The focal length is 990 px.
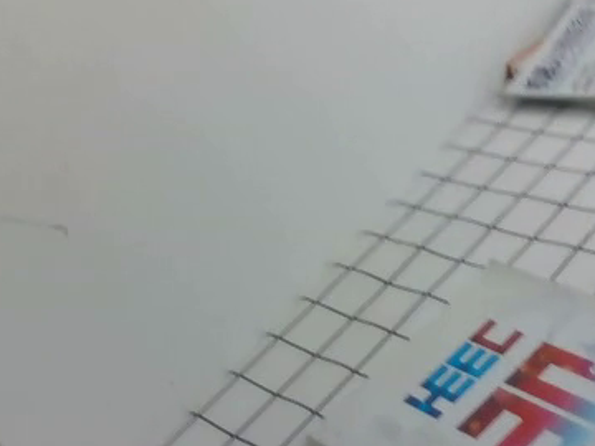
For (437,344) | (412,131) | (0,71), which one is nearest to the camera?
(0,71)

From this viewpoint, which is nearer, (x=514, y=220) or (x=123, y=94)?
(x=123, y=94)

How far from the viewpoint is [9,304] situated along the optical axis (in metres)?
0.617

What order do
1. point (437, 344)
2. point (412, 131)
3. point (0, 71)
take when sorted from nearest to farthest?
point (0, 71), point (437, 344), point (412, 131)

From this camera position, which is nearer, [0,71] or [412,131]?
[0,71]

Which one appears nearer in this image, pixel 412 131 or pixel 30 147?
pixel 30 147

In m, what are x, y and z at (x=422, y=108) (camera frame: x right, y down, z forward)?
(0.116, -0.107, 0.944)

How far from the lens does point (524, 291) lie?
2.513 feet

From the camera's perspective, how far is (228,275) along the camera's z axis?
77.4 centimetres

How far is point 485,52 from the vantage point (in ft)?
3.322

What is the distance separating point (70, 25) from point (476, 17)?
0.491 m

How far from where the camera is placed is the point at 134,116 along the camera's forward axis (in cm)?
66.9

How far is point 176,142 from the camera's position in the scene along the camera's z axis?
70.4 centimetres

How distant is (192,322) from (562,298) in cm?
27.7

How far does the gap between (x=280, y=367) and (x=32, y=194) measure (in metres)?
0.260

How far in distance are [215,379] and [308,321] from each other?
0.094 m

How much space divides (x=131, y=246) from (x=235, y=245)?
0.108 metres

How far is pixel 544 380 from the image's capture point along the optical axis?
682 millimetres

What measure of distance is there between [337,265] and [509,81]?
1.013 ft

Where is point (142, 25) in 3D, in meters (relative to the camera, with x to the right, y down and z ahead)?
(-0.101, -0.128, 0.662)

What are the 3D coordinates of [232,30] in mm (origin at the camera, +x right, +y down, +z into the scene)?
(-47, -138, 728)

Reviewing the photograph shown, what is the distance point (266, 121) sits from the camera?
0.776m

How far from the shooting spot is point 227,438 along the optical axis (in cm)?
73.3
